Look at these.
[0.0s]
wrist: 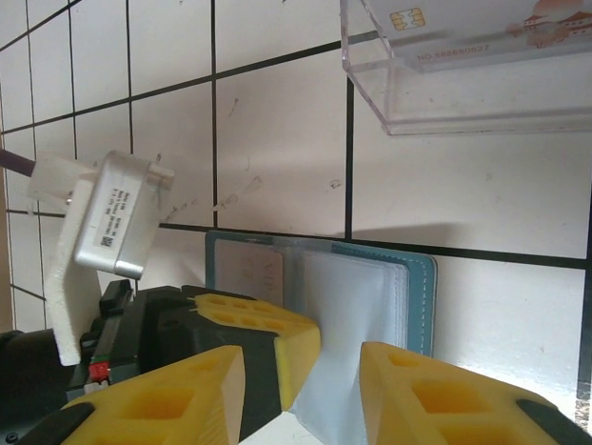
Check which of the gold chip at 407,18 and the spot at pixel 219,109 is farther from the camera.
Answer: The spot at pixel 219,109
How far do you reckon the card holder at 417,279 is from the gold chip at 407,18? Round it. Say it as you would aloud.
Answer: Ten centimetres
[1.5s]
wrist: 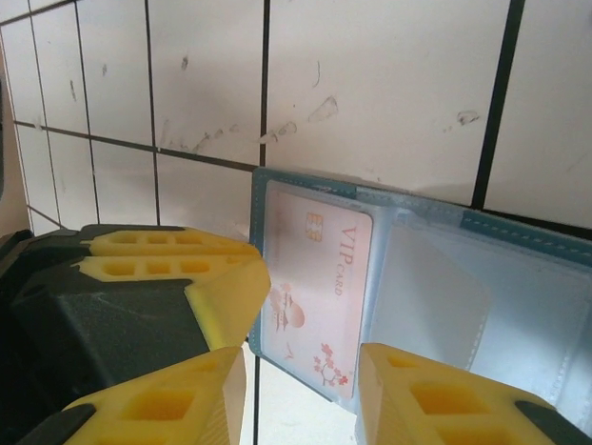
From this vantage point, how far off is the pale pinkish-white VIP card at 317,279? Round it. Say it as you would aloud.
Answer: Seventeen centimetres
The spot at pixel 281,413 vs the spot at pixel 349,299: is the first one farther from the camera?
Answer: Yes
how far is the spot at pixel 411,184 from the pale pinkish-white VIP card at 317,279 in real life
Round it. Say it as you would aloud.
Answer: Six centimetres
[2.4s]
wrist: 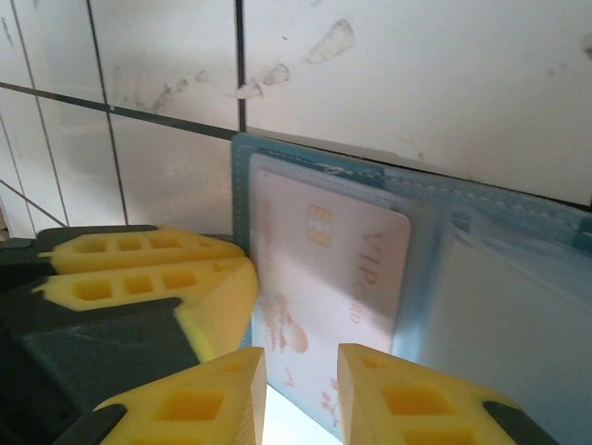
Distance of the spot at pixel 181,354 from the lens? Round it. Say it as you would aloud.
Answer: Eleven centimetres
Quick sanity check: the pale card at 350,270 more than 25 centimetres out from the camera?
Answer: No
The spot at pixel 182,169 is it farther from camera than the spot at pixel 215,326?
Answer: Yes
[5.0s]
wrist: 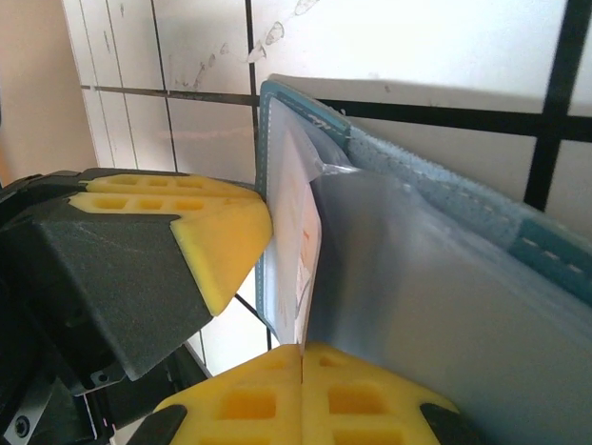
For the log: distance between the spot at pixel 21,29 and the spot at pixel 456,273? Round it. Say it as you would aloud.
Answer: Fifty-five centimetres
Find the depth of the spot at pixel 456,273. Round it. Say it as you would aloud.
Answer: Seven centimetres
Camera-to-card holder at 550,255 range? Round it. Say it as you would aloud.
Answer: Six centimetres
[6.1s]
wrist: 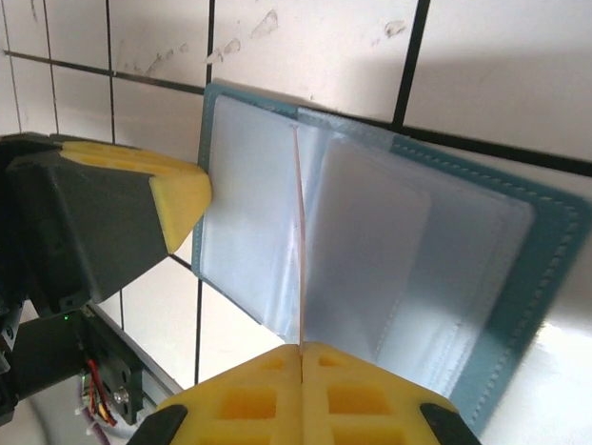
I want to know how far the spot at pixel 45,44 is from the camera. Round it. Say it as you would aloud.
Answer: Thirty centimetres
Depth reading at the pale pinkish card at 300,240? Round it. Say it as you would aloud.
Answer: Fifteen centimetres
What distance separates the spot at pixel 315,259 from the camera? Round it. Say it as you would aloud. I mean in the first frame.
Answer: Nineteen centimetres
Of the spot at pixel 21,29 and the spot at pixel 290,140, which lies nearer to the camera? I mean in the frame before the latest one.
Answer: The spot at pixel 290,140
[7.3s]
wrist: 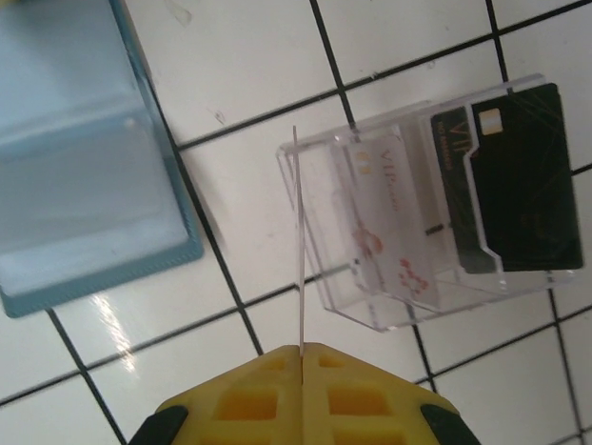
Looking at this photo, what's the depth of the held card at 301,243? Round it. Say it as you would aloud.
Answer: Twenty-three centimetres
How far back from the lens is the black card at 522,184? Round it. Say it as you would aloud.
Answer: Eighteen centimetres
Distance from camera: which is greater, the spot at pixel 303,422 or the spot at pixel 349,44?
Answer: The spot at pixel 349,44
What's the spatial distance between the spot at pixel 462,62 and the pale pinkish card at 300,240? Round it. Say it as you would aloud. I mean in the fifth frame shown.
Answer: Eight centimetres
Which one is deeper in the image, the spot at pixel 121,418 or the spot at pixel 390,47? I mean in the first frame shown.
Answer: The spot at pixel 390,47
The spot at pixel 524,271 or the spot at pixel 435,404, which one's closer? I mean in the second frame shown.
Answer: The spot at pixel 435,404
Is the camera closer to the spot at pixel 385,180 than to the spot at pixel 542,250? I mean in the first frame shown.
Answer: No
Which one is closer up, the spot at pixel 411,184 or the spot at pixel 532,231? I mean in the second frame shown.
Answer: The spot at pixel 532,231
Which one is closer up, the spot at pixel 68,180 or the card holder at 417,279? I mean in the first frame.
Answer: The spot at pixel 68,180
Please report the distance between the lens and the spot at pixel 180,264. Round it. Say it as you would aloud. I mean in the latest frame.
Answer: Twenty centimetres
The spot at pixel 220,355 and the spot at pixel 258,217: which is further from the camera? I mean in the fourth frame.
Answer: The spot at pixel 220,355
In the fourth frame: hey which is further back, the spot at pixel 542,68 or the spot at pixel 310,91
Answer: The spot at pixel 310,91
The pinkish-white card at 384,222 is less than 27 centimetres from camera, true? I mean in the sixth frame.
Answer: Yes
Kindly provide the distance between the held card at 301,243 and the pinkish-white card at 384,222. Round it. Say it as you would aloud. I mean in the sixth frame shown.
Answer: Five centimetres
